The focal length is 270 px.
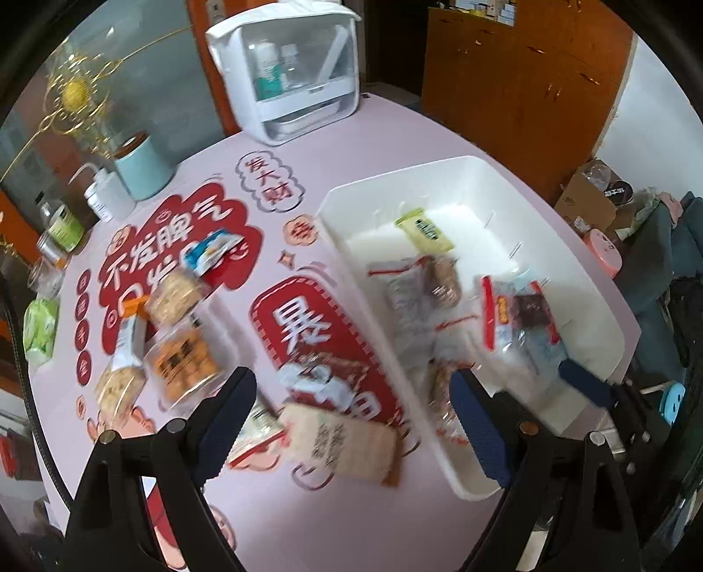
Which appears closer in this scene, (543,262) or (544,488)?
(544,488)

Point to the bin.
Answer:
[585, 273]

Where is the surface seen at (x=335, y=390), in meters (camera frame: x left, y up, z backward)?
(0.013, -0.085, -0.242)

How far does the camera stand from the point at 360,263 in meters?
0.321

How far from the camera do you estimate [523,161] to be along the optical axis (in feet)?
4.305

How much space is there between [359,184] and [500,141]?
1.747 m

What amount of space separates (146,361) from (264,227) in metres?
0.238

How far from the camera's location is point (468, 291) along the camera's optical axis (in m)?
0.298

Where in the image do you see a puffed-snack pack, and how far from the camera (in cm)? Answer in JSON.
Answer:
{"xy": [176, 295], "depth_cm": 28.3}

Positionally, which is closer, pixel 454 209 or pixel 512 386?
pixel 512 386

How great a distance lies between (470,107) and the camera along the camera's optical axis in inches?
54.38

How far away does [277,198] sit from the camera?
38.9 cm

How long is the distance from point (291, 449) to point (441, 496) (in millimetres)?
154

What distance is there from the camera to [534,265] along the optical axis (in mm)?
278

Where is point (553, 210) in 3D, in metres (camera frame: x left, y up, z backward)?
(-0.366, 0.158, -0.365)

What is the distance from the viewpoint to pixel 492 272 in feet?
1.017

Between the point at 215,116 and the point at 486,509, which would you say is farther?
the point at 215,116

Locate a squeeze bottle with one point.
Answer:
(103, 198)

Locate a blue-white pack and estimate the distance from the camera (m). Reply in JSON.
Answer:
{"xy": [211, 255], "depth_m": 0.320}

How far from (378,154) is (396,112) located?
0.207 meters

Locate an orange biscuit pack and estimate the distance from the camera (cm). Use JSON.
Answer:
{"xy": [185, 363], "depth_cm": 23.3}

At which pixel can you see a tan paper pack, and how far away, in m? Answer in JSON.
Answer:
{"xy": [341, 442], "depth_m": 0.221}

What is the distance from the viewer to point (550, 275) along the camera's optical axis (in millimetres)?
257
